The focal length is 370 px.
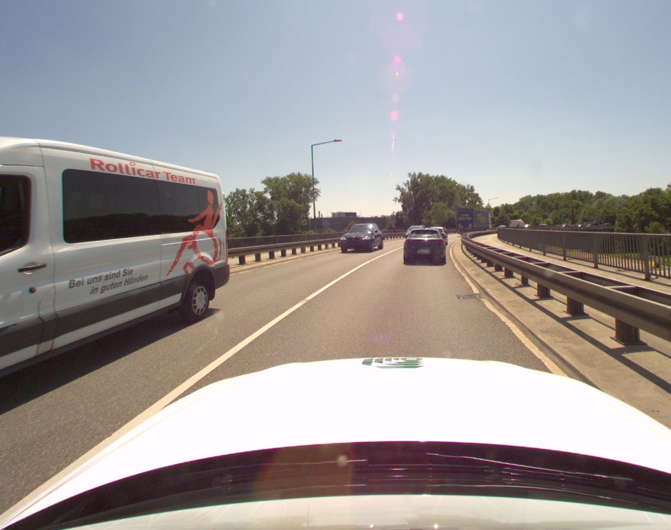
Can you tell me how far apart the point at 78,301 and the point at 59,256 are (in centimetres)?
50

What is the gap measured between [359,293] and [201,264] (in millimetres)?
3421

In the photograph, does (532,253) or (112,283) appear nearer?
(112,283)

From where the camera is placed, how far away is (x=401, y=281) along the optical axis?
10008 millimetres

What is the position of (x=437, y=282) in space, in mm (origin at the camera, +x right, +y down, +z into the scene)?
(2784, 464, 9709)

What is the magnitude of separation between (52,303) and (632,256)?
10310 mm

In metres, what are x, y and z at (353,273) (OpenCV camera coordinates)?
(0.66, 0.26, 11.89)

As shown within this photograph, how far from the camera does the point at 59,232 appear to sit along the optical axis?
14.3ft

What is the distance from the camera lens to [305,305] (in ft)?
24.1

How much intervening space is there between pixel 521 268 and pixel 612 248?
3.85 m

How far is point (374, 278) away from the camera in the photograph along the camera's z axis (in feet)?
35.3

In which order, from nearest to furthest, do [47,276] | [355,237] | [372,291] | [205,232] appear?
1. [47,276]
2. [205,232]
3. [372,291]
4. [355,237]

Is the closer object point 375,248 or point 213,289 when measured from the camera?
point 213,289

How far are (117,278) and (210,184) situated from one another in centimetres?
257

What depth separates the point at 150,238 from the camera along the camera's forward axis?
521 centimetres

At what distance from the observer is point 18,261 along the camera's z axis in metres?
3.39

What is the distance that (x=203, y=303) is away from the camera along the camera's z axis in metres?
6.76

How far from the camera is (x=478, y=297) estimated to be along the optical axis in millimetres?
7591

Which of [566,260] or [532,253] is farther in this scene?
[532,253]

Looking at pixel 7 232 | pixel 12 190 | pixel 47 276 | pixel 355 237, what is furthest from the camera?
pixel 355 237

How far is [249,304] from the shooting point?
7.72 meters

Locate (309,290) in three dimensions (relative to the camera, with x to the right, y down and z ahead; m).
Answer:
(-0.52, 0.56, 8.94)

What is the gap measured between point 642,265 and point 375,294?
5.96m
